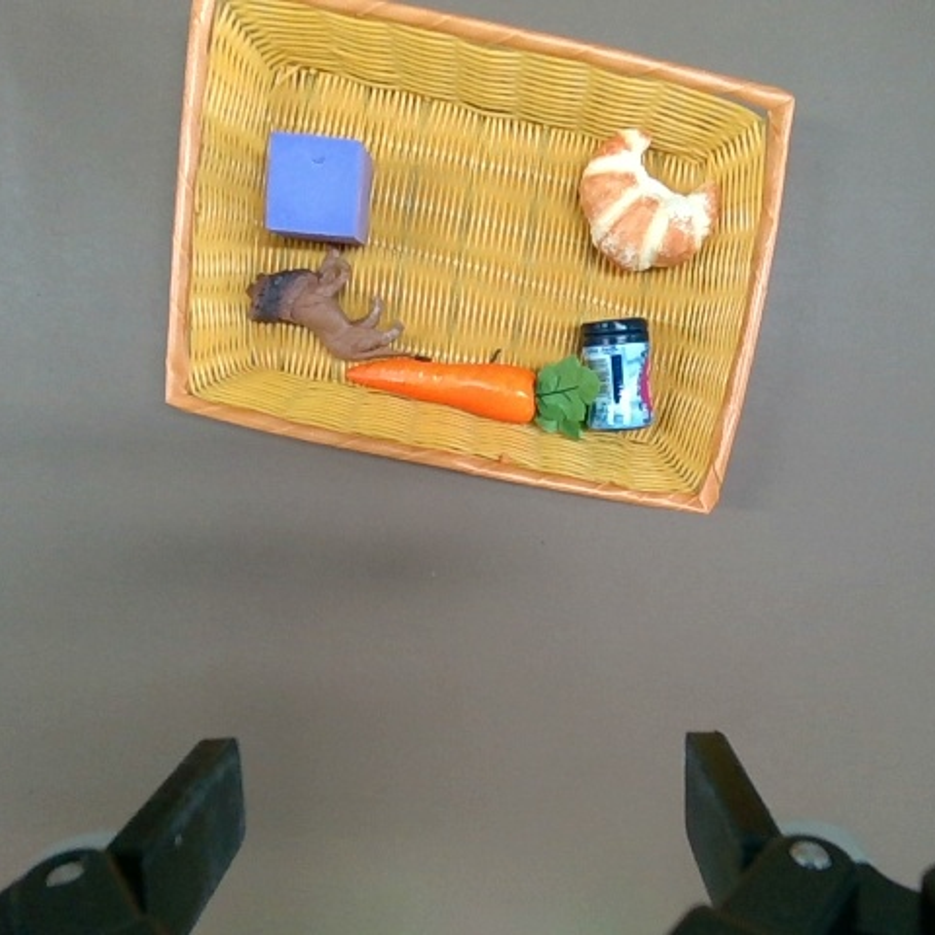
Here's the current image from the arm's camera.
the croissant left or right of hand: Right.
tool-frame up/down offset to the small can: 10.4 cm up.
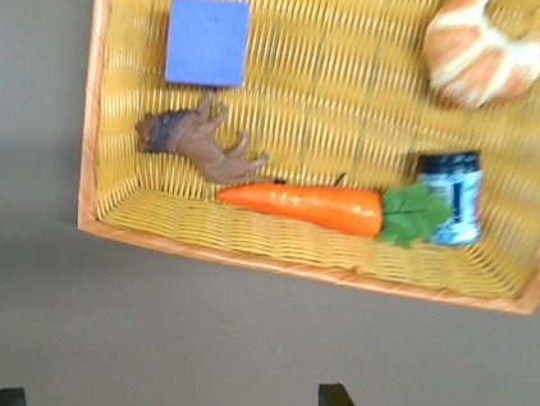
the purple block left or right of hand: Right.
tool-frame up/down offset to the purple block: 17.3 cm up.
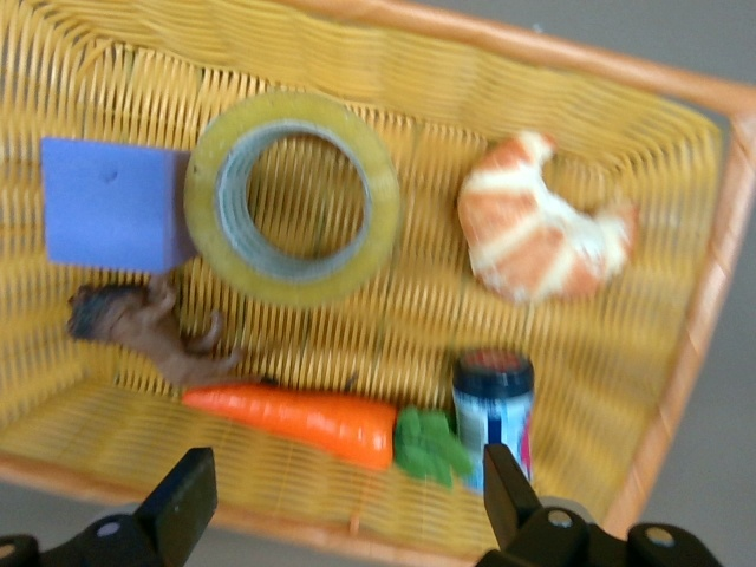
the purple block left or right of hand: Left.
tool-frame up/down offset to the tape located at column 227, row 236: 7.6 cm up.
